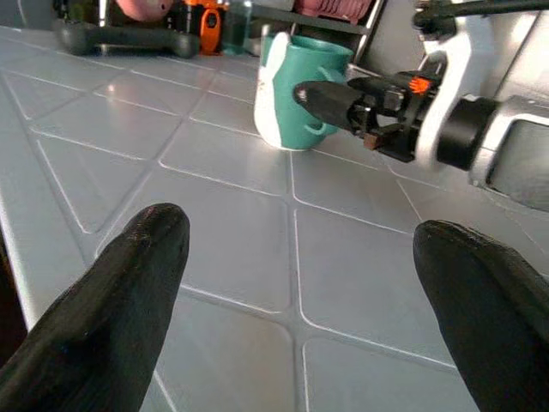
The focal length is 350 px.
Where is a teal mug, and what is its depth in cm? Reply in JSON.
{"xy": [296, 59], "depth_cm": 28.4}
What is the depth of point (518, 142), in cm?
19.5
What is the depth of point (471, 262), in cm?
7.6
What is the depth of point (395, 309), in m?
0.18
